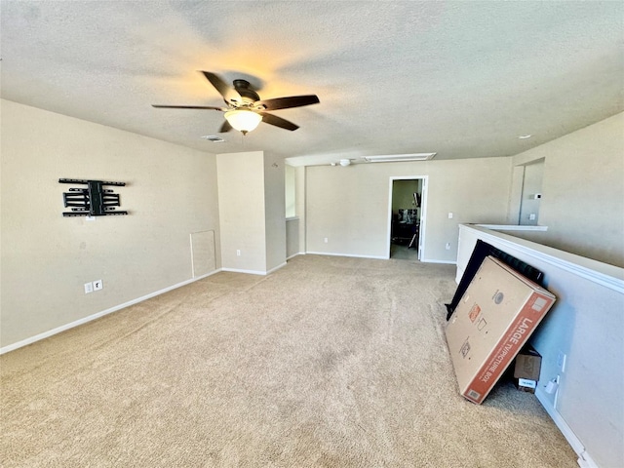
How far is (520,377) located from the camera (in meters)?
1.76

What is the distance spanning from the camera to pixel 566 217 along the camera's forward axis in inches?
127

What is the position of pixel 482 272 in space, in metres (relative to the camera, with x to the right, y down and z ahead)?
(1.72, 0.39, 2.47)

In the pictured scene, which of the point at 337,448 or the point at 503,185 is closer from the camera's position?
the point at 337,448

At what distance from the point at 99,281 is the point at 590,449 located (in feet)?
14.4

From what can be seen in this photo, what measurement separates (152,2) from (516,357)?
2992 mm

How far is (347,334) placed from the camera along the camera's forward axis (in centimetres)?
256

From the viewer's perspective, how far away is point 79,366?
2070 mm

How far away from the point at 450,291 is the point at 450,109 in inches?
102

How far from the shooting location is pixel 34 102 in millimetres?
2258

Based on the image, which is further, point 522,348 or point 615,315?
point 522,348

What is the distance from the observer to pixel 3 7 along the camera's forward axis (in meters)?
1.16

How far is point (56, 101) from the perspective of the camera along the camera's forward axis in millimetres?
2242

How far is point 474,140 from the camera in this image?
12.0 ft

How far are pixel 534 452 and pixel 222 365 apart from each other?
2132 mm

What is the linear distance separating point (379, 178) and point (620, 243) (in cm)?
386

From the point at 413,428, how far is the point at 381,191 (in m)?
4.90

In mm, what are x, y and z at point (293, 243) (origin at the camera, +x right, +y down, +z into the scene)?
(-461, 237, 6254)

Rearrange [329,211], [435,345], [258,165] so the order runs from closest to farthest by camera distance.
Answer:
[435,345], [258,165], [329,211]

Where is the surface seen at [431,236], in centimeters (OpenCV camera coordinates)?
(270, 6, 554)

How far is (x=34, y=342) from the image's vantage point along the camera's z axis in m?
2.42

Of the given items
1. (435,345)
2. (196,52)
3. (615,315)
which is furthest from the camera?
(435,345)

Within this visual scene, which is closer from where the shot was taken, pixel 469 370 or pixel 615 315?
pixel 615 315
